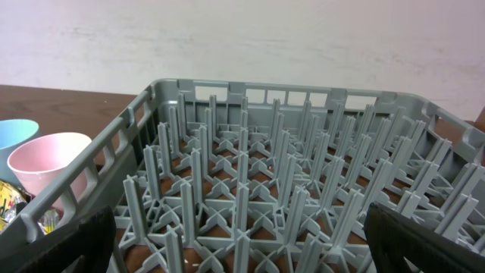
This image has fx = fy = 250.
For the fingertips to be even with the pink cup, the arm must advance 6.6 inches.
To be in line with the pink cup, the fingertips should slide 9.2 inches left.
